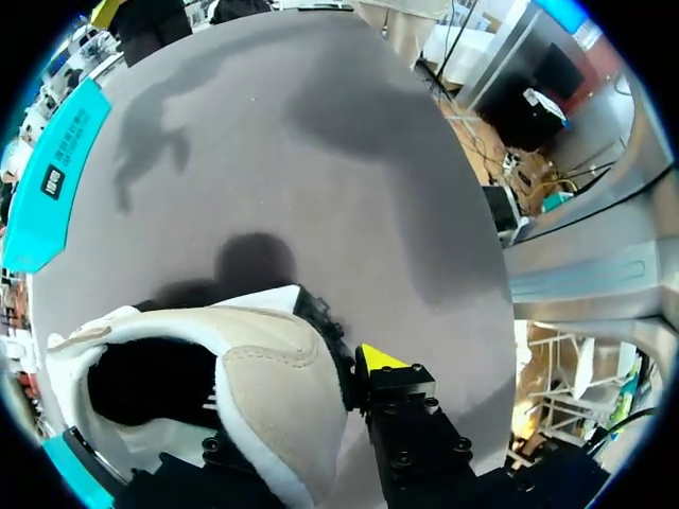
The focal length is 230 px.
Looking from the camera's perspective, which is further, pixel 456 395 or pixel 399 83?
pixel 399 83

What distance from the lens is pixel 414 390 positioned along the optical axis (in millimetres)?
72

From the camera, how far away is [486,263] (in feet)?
0.67

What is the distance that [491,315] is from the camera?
0.641ft

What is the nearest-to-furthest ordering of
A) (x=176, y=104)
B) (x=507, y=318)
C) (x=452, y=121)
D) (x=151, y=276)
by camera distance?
1. (x=151, y=276)
2. (x=507, y=318)
3. (x=176, y=104)
4. (x=452, y=121)

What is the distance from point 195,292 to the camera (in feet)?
0.57

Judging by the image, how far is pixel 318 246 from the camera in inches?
7.59

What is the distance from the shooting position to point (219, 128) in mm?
210

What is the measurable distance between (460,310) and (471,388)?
0.09 metres

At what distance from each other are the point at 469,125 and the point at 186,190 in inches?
69.98

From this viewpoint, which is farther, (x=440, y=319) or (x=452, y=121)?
(x=452, y=121)

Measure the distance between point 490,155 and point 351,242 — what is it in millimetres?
1629

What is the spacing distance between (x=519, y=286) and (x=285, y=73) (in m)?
0.65

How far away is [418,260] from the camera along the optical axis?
0.651ft

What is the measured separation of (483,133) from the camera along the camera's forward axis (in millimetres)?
1237

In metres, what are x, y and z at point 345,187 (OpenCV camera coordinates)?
(0.007, -0.069, 0.206)

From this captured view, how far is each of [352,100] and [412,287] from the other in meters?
0.23

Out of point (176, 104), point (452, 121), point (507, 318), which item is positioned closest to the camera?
point (507, 318)

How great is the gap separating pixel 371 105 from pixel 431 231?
17.6cm

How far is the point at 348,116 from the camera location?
0.23 metres

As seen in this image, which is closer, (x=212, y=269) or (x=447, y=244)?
(x=212, y=269)

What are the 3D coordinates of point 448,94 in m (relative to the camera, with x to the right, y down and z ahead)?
(0.859, -1.282, 1.241)

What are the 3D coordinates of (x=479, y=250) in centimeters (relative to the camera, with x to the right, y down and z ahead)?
(15.1, -0.9, 20.7)
